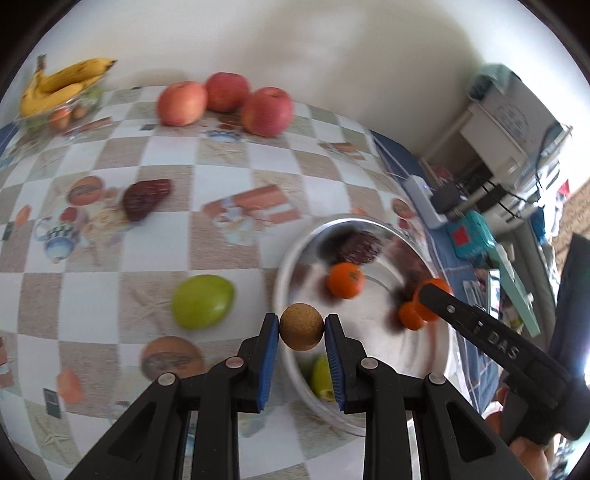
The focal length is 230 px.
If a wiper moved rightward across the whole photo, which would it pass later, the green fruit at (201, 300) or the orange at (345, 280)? the orange
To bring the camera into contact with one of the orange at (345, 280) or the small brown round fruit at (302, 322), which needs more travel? the orange
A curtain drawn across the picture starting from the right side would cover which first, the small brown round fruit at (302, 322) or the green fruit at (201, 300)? the small brown round fruit
